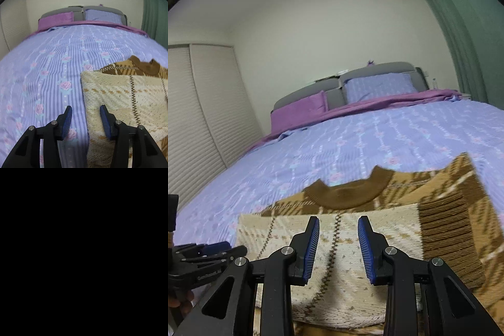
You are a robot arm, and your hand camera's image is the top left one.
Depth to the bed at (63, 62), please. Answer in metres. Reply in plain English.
The depth is 0.193 m.

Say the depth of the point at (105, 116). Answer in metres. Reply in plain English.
That's 0.086 m.

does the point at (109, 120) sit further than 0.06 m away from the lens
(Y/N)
Y

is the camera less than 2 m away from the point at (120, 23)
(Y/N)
Y

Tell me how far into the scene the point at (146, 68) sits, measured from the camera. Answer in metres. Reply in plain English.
Somewhere near 0.172 m.

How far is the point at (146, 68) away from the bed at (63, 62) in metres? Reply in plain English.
Roughly 0.233 m in a straight line.

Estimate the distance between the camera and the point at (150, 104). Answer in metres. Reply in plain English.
Roughly 0.098 m from the viewpoint.

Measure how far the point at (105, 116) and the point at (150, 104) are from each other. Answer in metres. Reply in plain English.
I'd say 0.090 m.

